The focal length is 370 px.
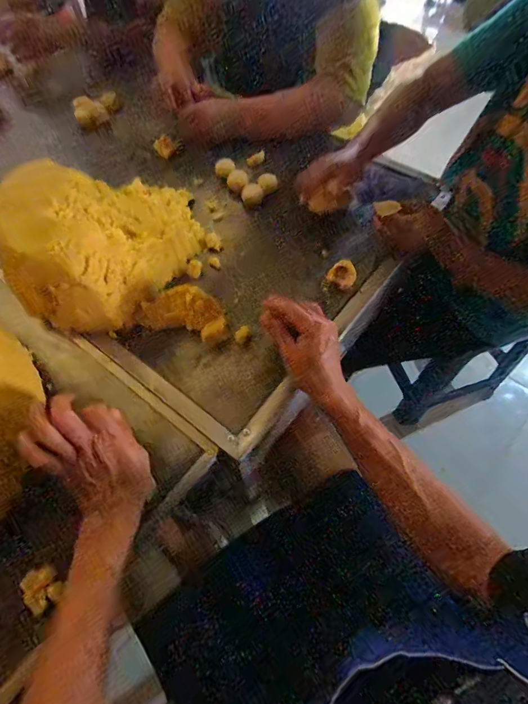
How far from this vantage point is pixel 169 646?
0.348 metres

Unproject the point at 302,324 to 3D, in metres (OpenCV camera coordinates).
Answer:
(0.048, -0.035, 0.467)

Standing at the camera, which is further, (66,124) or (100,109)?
(66,124)

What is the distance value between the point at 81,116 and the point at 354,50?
1.850 feet

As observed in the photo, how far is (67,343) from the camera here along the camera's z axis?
53.9 cm

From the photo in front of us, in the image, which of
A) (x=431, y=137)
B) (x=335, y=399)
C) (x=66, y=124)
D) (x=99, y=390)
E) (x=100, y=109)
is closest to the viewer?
(x=335, y=399)

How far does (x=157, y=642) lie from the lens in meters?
0.347

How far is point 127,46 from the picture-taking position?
0.934 m

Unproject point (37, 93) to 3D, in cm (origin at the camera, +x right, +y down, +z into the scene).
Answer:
(-55.7, -63.6, 91.7)

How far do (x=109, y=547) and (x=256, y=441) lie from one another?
7.52 inches

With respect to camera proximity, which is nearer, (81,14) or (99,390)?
(99,390)

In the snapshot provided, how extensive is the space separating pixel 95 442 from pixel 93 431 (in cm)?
1.3

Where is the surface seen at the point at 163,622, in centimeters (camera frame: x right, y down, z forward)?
(-9.7, 26.0, 35.8)

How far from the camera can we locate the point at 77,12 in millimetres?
886

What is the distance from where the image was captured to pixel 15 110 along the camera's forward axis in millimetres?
897

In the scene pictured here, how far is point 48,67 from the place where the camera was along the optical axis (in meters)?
0.912

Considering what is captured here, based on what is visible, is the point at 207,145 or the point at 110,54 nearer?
the point at 207,145

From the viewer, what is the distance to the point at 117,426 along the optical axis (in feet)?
1.391

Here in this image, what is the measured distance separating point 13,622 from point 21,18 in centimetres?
116.5

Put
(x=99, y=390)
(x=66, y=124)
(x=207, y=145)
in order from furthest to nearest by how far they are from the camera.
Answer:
(x=66, y=124) → (x=207, y=145) → (x=99, y=390)

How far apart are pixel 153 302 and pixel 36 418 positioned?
0.217 metres

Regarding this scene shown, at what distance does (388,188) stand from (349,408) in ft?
1.755

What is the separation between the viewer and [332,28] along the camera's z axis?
0.682 metres
